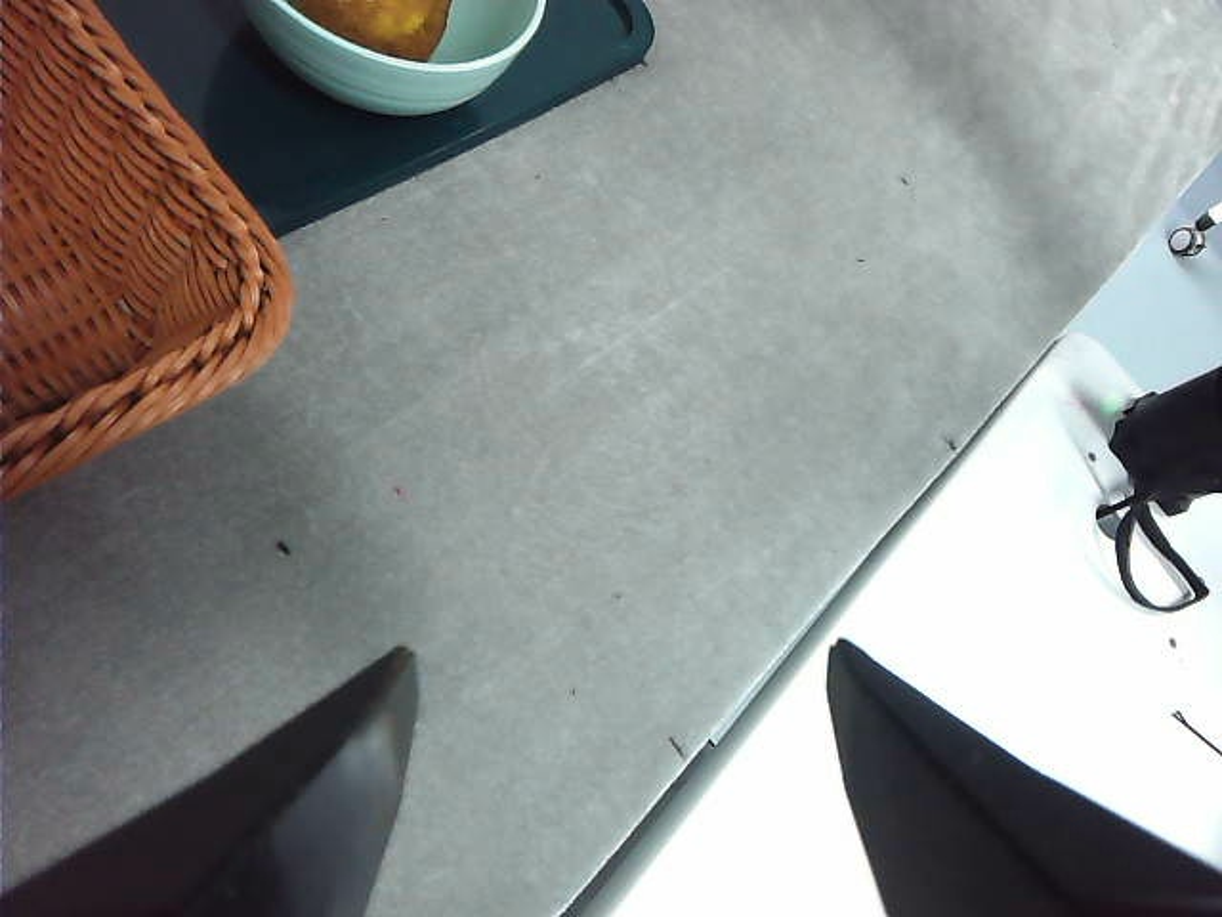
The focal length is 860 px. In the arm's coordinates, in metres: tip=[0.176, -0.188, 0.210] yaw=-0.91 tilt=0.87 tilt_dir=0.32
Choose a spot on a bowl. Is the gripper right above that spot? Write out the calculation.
Bowl: pixel (411, 79)
Where the gripper would land: (413, 788)
Gap right in the image ≈ -0.035 m
Gap up in the image ≈ 0.236 m
Image right, in the arm's axes = (cos(yaw), sin(yaw)) = (cos(-0.91), sin(-0.91)) = (0.614, -0.790)
Image up, in the arm's axes = (-sin(yaw), cos(yaw)) = (0.790, 0.614)
Move = gap right · image right + gap up · image up = -0.035 · (0.614, -0.790) + 0.236 · (0.790, 0.614) = (0.165, 0.173) m
Goal = tip + move = (0.176, -0.188) + (0.165, 0.173) = (0.341, -0.015) m
Distance to move = √(0.165² + 0.173²) = 0.239 m
Lined up (within 0.02 m)? 0.239 ≥ 0.02, so no
